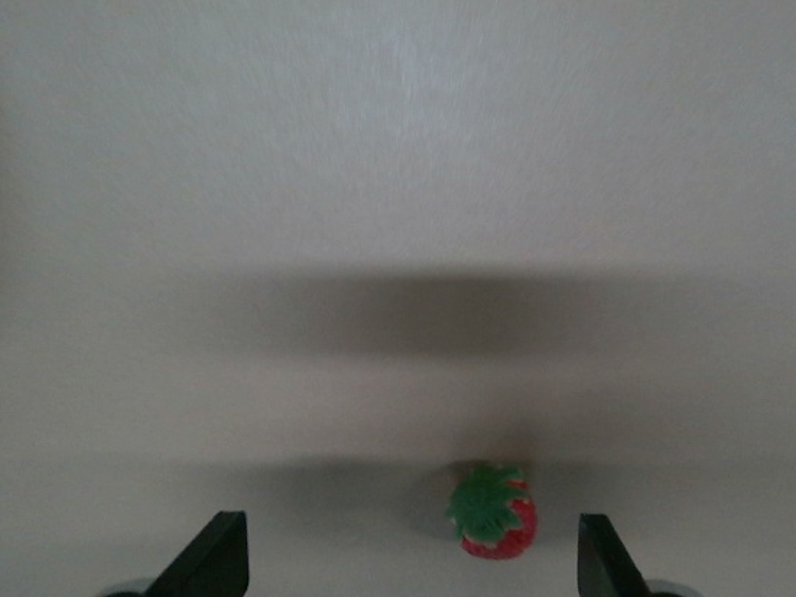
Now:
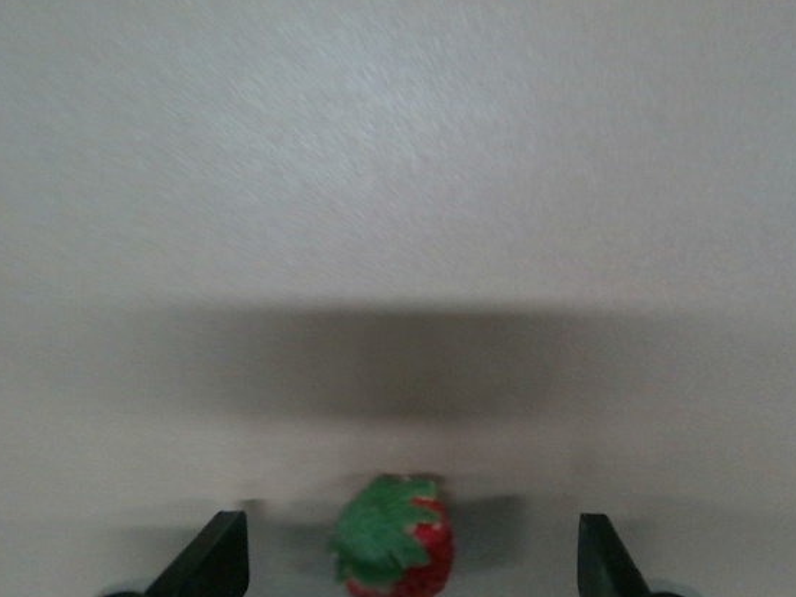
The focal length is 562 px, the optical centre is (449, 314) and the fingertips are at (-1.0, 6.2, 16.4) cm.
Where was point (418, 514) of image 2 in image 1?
[512, 492]
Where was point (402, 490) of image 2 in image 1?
[499, 475]
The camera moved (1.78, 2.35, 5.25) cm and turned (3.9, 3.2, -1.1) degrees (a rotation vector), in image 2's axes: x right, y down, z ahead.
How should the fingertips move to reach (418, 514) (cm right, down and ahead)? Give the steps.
Same point in image 1: (512, 492)
Lens distortion: small
Without the rotation = (512, 492) rotated by (-3.9, -3.2, 1.1) degrees = (478, 535)
Shift in x = 478 − 418 = 60 px
Pixels from centre = 478 − 449 = 29 px
Depth = (focal length × move right − pixels from centre × move ahead) / shift = (562 × 1.78 − 29 × 5.25) / 60 = (1000.36 − 152.25) / 60 = 848.11 / 60 = 14.1 cm
Right of the camera = (x − centre x) × depth / focal length = (418 − 449) × 14.1 / 562 = -0.8 cm
Down from the camera = (y − centre y) × depth / focal length = (514 − 314) × 14.1 / 562 = 5.0 cm
From the fingertips = (right, down, depth) − fingertips = (-0.8, 5.0, 14.1) − (-1.0, 6.2, 16.4) = (0.2, -1.2, -2.3) cm
If I closed now, would that point be between the fingertips? maybe
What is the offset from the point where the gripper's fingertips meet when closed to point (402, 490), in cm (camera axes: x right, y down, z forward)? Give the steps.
Same point in image 1: (499, 475)
Lens distortion: small
Without the rotation = (499, 475) rotated by (-3.9, -3.2, 1.1) degrees = (465, 517)
Shift in x = 465 − 402 = 63 px
Pixels from centre = 465 − 449 = 16 px
Depth = (focal length × move right − pixels from centre × move ahead) / shift = (562 × 1.78 − 16 × 5.25) / 63 = (1000.36 − 84) / 63 = 916.36 / 63 = 14.5 cm
Right of the camera = (x − centre x) × depth / focal length = (402 − 449) × 14.5 / 562 = -1.2 cm
Down from the camera = (y − centre y) × depth / focal length = (490 − 314) × 14.5 / 562 = 4.5 cm
From the fingertips = (right, down, depth) − fingertips = (-1.2, 4.5, 14.5) − (-1.0, 6.2, 16.4) = (-0.2, -1.7, -1.9) cm
If I closed now, would that point be between the fingertips? no
